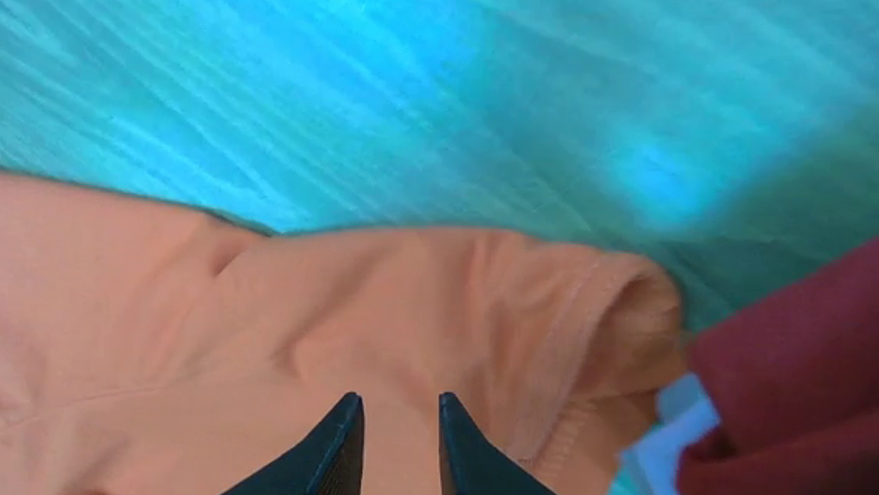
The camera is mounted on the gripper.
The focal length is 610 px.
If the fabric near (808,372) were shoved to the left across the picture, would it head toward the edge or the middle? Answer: The middle
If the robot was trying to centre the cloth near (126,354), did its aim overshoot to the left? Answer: No
